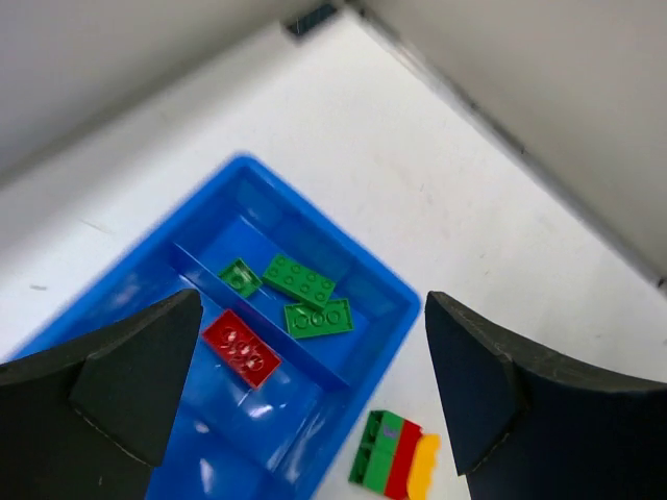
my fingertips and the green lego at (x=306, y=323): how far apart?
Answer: 8.7 in.
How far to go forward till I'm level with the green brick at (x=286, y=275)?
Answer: 5.3 in.
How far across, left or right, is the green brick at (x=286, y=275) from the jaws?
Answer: 1.2 in to the left.
